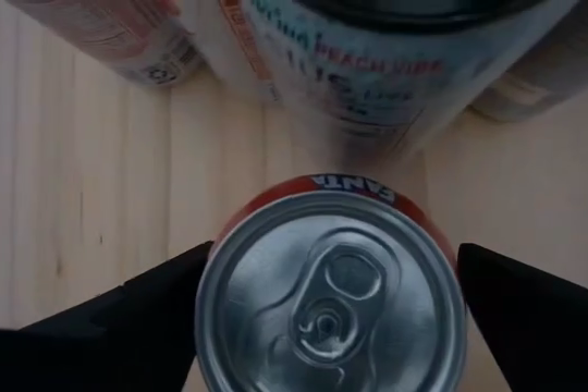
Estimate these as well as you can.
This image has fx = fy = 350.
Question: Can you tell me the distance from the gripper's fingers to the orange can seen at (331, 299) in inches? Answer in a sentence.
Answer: The orange can seen at (331, 299) sits 1.1 in from the gripper's fingertips.

